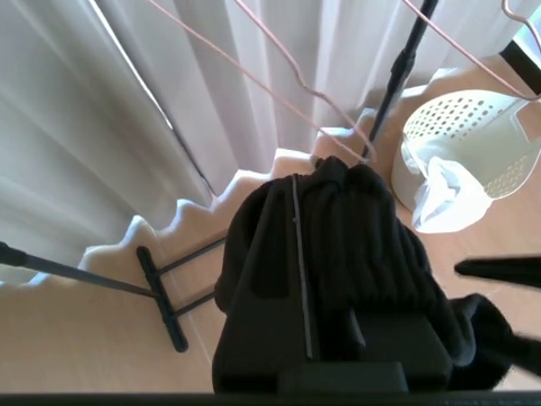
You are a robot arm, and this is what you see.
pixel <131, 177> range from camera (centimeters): 103.5
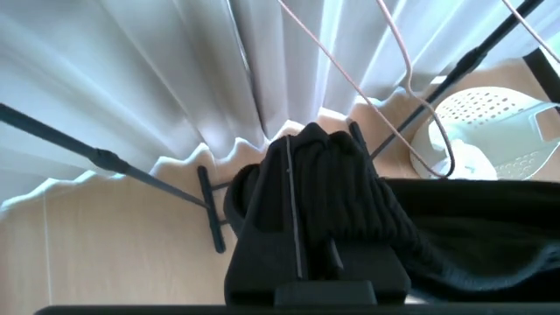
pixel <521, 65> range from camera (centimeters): 149.7
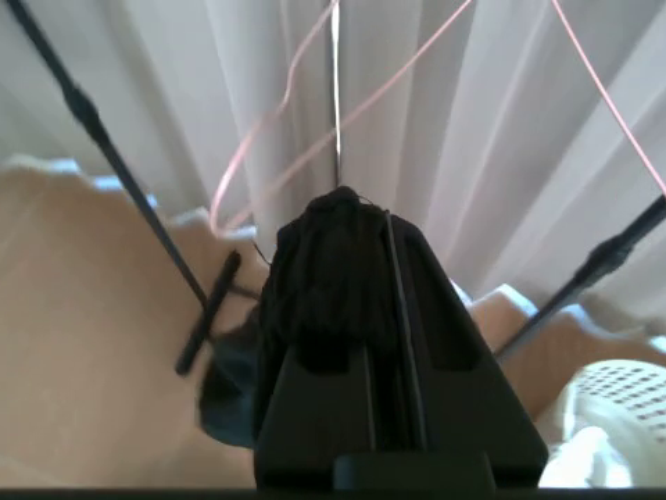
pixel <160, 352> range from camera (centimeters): 133.6
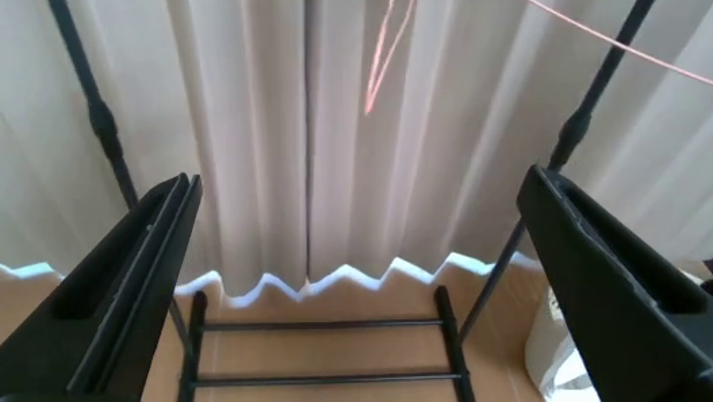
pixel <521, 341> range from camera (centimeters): 137.3
